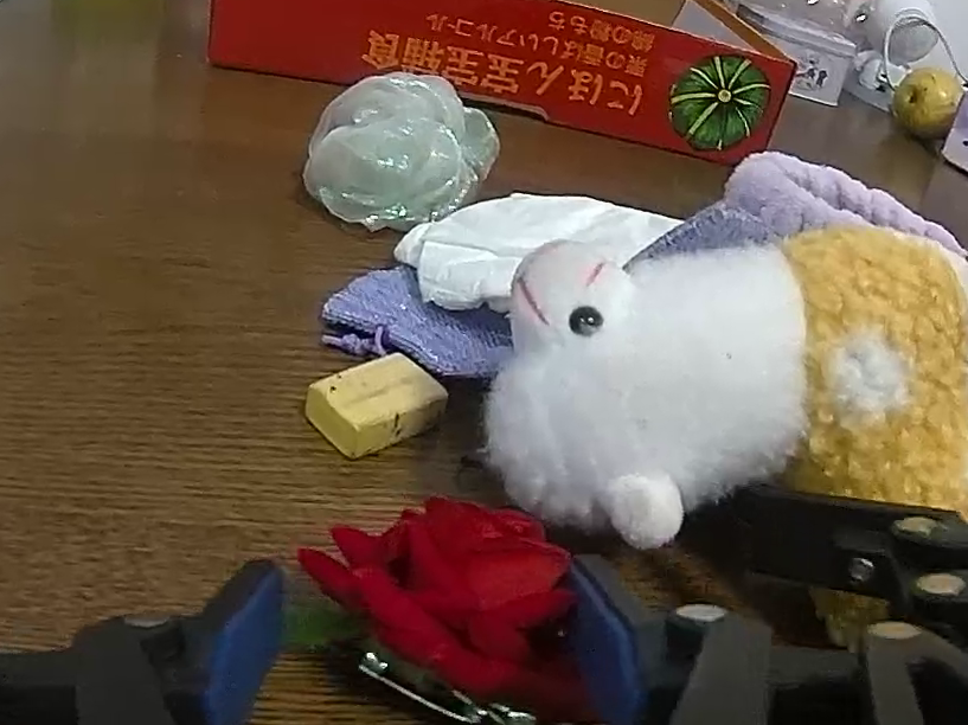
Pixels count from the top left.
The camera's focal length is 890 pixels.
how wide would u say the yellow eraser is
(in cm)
2.2 centimeters
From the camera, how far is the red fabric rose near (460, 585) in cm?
14.0 centimeters
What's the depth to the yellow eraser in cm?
22.4 centimeters
